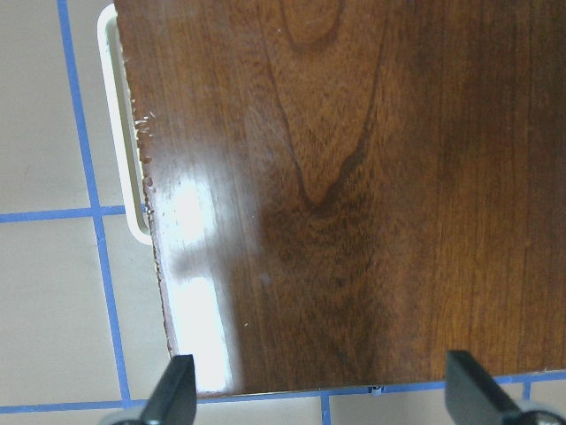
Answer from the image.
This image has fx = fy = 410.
(1) TCP to the white handle at [109, 42], side/vertical/depth components?
Solution: 5.2 in to the left / 6.2 in up / 5.2 in forward
